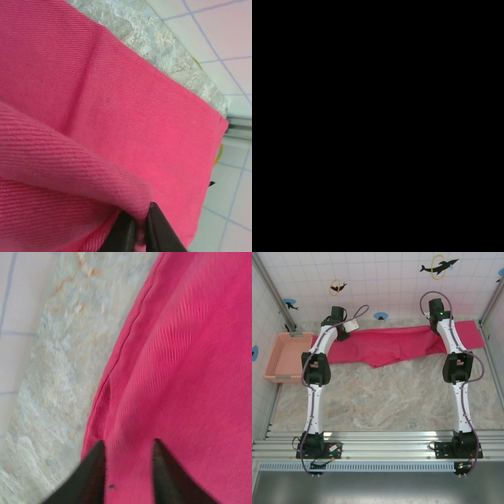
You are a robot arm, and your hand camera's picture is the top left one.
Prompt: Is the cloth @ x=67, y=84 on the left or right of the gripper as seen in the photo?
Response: Left

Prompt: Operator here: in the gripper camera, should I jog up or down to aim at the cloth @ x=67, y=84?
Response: Up

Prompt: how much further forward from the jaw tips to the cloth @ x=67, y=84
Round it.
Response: Around 0.09 metres

